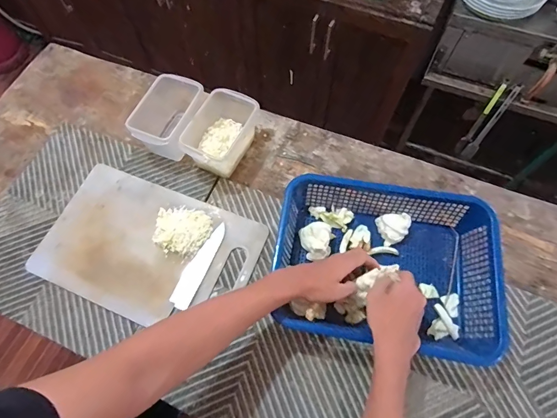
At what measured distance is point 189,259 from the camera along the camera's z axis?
634 mm

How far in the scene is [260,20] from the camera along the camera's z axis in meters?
1.368

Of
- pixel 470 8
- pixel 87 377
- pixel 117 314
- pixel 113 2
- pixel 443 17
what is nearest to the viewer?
pixel 87 377

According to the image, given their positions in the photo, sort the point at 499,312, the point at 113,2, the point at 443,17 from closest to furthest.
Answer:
the point at 499,312, the point at 443,17, the point at 113,2

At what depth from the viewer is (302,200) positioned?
0.651 metres

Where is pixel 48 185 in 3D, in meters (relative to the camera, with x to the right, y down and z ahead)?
(-0.488, -0.049, 0.708)

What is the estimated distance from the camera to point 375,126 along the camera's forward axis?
1.515 m

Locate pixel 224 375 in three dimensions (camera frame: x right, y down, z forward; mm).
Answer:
(-90, 272, 560)

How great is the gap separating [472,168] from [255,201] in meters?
1.158

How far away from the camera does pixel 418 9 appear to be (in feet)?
3.433

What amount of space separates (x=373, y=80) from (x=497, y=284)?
3.523ft

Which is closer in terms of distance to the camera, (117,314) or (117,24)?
(117,314)

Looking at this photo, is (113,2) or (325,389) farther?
(113,2)

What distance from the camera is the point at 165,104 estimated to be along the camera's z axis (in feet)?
2.696

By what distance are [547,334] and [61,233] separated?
87.4 centimetres

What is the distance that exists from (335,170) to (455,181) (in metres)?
0.236

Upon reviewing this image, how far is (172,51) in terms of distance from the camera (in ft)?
5.354

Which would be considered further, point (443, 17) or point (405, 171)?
point (443, 17)

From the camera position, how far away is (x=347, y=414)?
0.535 metres

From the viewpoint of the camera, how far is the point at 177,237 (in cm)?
63.4

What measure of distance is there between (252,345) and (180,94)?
603 mm

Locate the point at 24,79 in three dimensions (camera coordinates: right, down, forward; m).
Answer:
(-0.634, -0.323, 0.829)

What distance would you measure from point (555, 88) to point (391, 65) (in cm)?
51.6
